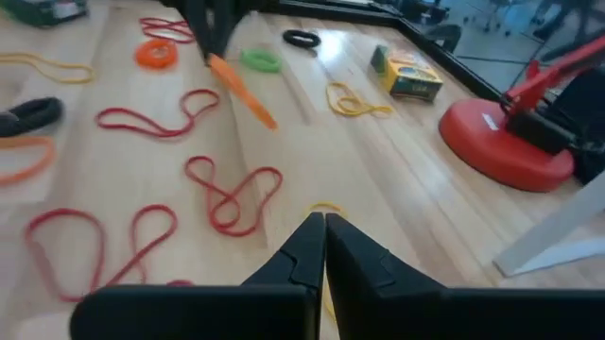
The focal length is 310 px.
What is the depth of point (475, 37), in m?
3.990
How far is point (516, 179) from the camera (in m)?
0.313
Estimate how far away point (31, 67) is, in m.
0.300
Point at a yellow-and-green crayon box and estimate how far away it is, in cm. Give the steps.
Pixel: (410, 79)
Opposite edges: (372, 67), (441, 80)
Size in the image = sqrt((441 - 372)^2 + (80 - 67)^2) = 70 px
Real size ≈ 10.0 cm
Depth = focal length * real size / size in the image = 310 * 10.0 / 70 = 44.3 cm
